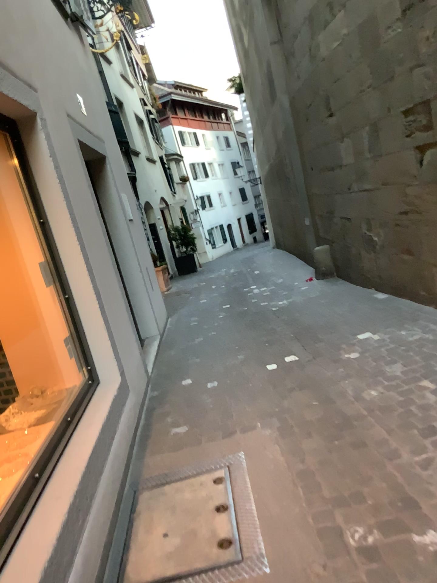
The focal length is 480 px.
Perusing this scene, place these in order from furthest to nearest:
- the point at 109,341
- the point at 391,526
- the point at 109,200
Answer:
the point at 109,200 → the point at 109,341 → the point at 391,526

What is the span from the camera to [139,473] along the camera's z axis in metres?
2.60

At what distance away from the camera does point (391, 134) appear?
4105mm

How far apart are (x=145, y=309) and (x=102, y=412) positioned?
7.88ft

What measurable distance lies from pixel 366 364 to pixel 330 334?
850 millimetres

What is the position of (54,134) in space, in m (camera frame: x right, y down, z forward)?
(-1.03, -0.95, 3.04)

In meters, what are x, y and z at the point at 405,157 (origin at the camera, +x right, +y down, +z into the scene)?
(1.56, -1.06, 4.00)

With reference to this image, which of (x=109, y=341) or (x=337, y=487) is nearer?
(x=337, y=487)

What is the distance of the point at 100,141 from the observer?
15.7 ft

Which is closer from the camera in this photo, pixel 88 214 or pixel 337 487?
pixel 337 487

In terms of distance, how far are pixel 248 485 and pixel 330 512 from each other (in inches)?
17.2

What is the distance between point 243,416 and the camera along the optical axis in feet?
9.86

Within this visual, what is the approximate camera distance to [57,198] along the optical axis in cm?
294

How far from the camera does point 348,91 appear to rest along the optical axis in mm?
4812

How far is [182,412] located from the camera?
3277mm

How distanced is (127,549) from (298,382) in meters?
1.67

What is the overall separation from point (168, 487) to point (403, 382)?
1521 mm

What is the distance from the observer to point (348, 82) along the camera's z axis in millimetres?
4777

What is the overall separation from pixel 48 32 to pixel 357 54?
8.87 feet

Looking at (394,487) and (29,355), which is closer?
(394,487)

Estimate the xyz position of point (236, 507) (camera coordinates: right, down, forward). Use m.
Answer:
(0.08, 0.98, 2.12)

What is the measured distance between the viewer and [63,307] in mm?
3000

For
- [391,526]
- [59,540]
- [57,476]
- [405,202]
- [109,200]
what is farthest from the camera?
[109,200]
